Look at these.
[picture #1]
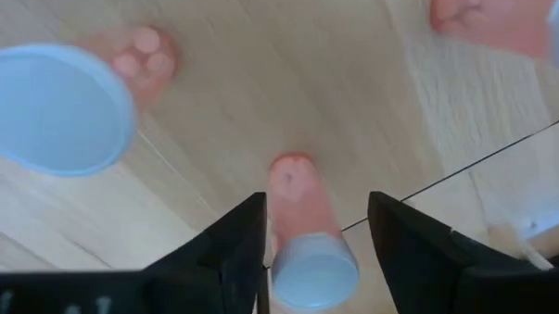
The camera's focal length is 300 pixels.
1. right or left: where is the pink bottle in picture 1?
right
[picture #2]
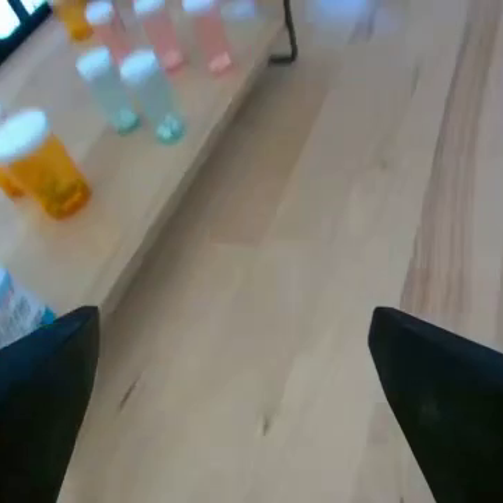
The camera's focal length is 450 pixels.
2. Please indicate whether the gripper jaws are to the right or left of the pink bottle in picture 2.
right
